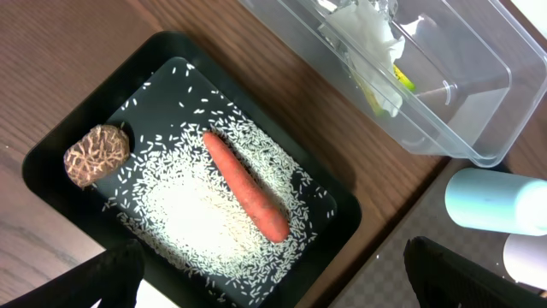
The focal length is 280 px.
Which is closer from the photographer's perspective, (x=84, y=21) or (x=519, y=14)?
(x=84, y=21)

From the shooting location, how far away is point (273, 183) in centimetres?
30.8

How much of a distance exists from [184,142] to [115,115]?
0.07 metres

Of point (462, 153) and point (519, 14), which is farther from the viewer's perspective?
point (519, 14)

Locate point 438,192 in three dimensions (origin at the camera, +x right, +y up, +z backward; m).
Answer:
(0.206, -0.048, -0.348)

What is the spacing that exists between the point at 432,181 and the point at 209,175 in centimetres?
27.6

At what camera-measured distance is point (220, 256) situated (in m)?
0.30

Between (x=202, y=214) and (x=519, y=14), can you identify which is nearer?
(x=202, y=214)

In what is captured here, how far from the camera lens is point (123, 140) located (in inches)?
10.45

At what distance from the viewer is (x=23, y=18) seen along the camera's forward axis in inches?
10.40

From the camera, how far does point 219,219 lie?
0.971ft

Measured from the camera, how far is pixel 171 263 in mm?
286

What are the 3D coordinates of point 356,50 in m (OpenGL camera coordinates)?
(0.068, 0.086, -0.229)

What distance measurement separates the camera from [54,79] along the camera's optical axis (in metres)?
0.27

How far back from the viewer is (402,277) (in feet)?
1.11

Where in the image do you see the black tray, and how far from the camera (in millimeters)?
[167,56], 281 millimeters

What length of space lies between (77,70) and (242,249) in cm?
24.7

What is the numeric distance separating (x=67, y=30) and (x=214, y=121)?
16.8 cm
